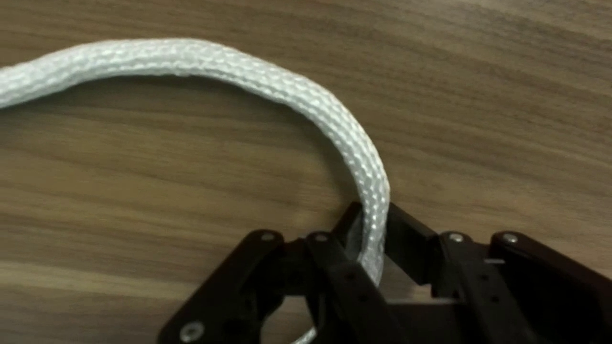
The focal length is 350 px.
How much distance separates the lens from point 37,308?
0.575 ft

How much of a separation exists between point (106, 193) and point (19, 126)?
0.141 ft

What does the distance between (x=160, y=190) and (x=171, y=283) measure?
49 millimetres

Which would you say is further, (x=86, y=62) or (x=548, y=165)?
(x=548, y=165)

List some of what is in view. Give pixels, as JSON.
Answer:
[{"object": "rope", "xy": [335, 120]}]

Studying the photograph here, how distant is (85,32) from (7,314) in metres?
0.145

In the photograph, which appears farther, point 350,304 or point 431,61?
point 431,61

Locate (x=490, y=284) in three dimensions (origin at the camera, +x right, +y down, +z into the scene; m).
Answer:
(0.049, 0.030, 0.094)

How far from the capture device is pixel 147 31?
14.0 cm

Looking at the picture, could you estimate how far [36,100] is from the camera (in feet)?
0.476

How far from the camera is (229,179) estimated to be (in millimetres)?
161

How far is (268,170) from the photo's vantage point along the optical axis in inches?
6.33

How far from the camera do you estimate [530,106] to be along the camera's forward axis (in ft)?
0.520

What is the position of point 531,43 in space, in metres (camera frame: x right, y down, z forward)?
(0.095, -0.056, 0.150)

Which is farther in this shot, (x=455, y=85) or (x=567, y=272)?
(x=455, y=85)

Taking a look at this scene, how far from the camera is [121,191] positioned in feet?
0.523

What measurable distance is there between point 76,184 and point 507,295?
17.1cm

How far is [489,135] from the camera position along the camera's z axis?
0.161 meters
